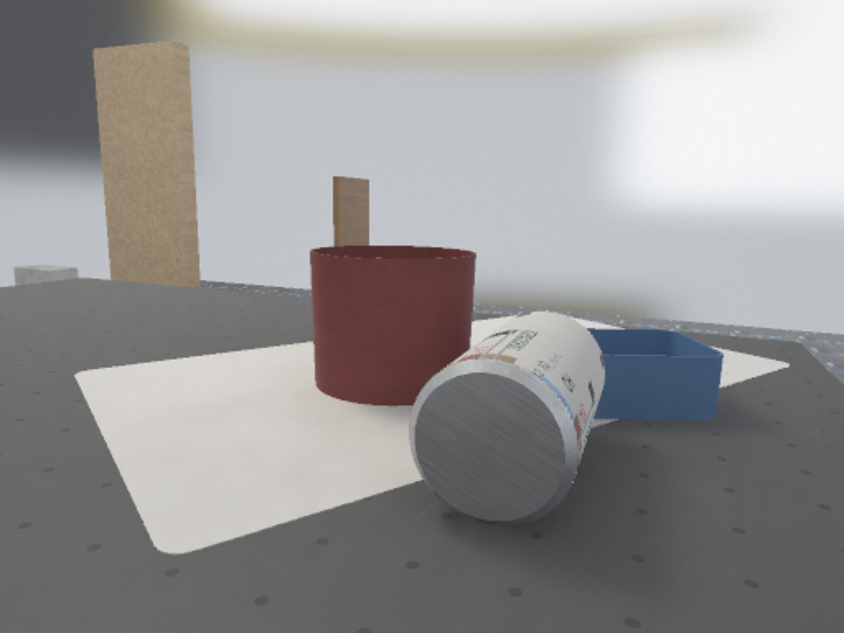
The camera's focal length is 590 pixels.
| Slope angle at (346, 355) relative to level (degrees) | 88 |
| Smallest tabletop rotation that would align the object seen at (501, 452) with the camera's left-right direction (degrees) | 68 |
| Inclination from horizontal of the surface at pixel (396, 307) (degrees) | 88 |
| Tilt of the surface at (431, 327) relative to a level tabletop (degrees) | 88 |
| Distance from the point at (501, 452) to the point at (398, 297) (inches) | 6 |
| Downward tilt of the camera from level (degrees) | 11 |
